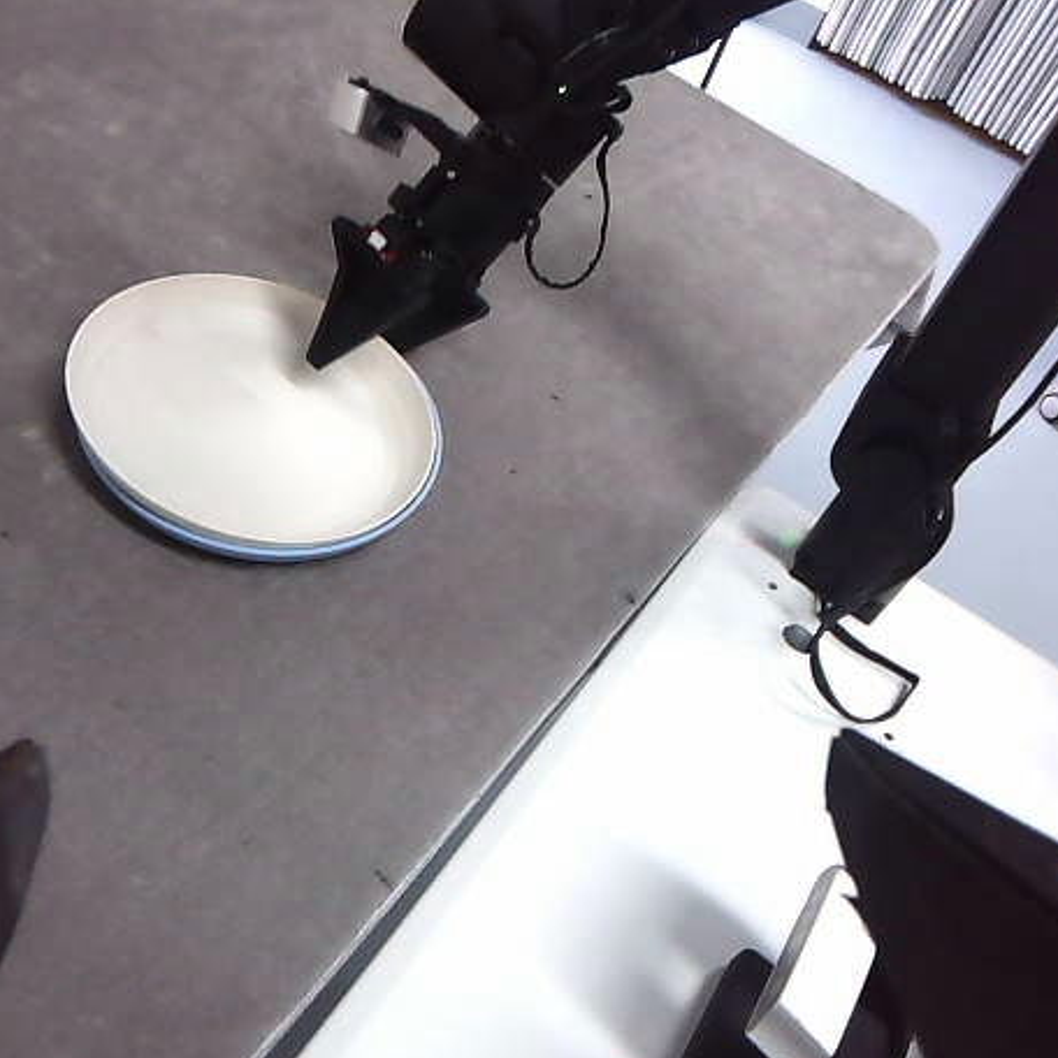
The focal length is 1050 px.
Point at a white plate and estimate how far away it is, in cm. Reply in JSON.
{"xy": [251, 453], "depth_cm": 58.3}
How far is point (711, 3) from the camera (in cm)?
47.4
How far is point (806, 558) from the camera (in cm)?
62.7
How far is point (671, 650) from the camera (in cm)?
57.5
